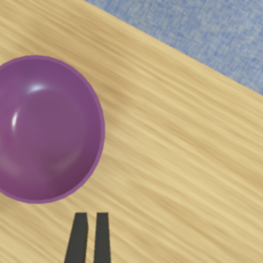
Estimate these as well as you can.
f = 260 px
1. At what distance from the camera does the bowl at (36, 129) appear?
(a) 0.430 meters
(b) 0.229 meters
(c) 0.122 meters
(b)
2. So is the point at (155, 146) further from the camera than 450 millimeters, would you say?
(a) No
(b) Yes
(a)
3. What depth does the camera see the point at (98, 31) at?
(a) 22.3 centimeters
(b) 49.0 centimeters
(a)
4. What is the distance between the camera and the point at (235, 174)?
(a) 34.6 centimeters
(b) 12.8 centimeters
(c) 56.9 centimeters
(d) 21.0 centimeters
(d)
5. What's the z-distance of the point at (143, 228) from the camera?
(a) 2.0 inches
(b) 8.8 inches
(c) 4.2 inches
(b)
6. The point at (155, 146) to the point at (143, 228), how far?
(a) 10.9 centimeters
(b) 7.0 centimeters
(b)
